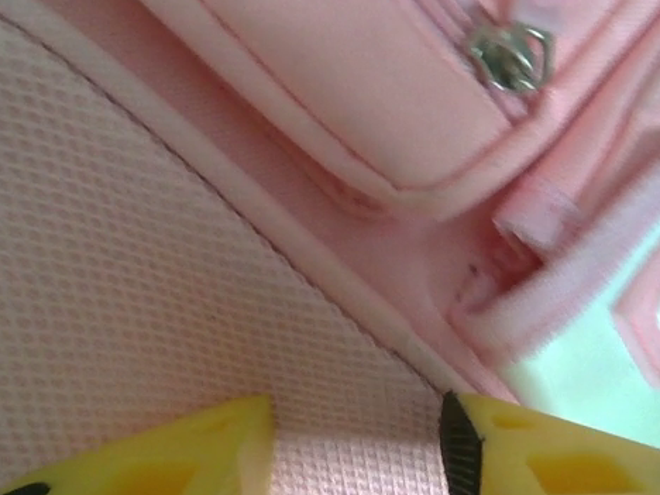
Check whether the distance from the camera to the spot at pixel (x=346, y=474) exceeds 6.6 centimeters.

yep

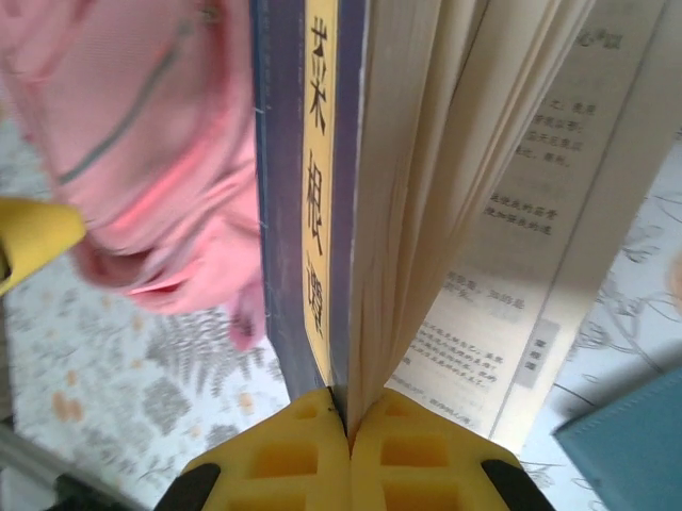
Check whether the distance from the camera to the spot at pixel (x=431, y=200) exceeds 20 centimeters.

nope

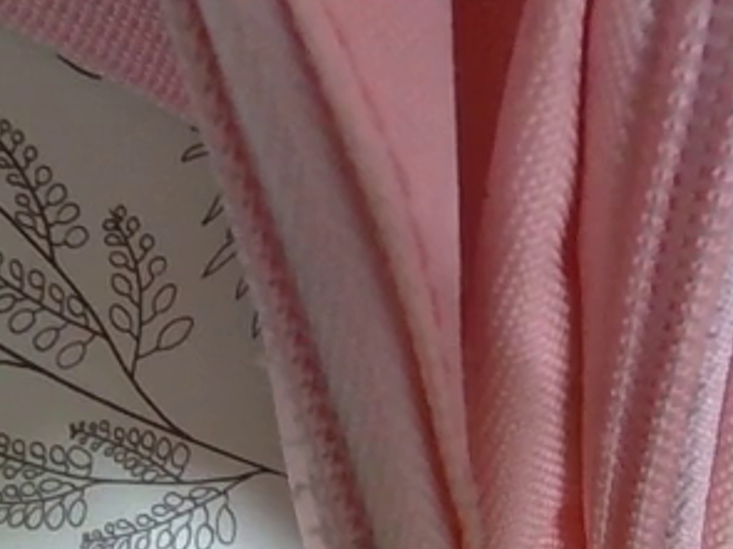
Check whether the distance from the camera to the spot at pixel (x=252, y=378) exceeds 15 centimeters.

nope

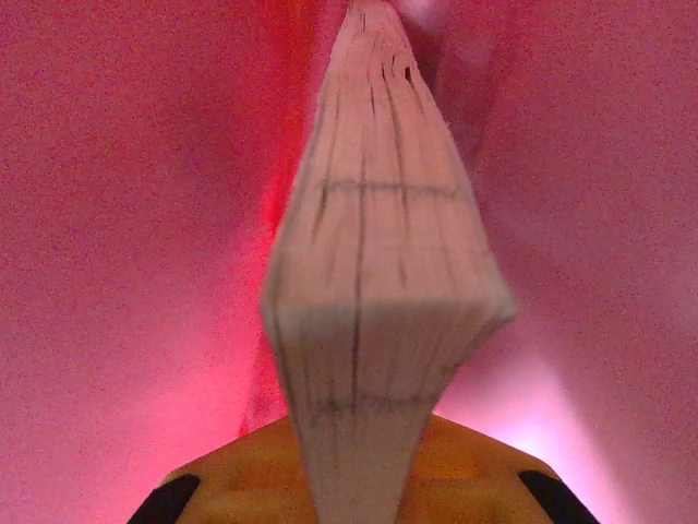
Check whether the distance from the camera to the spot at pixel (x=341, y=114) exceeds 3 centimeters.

yep

